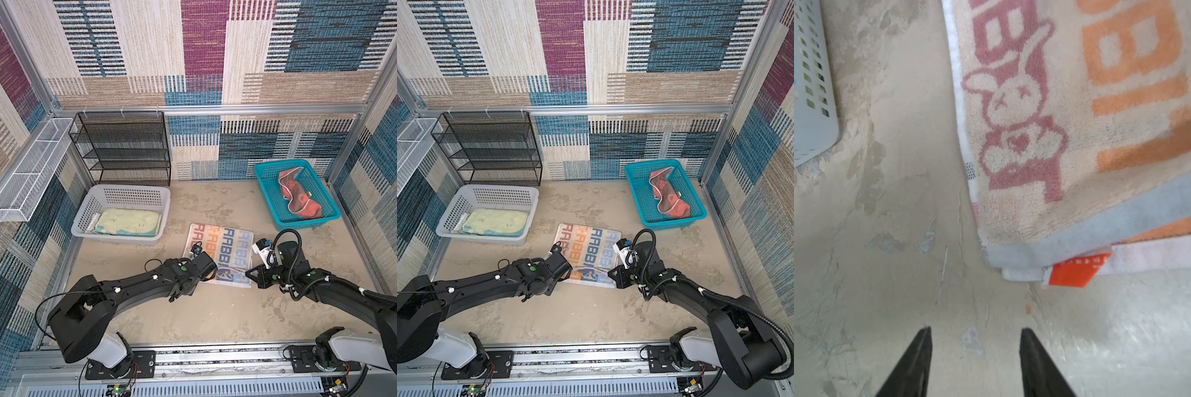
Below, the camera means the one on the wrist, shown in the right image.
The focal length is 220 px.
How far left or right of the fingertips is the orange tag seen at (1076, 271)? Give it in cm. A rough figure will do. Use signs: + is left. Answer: -5
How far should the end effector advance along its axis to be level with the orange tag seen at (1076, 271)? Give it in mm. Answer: 18
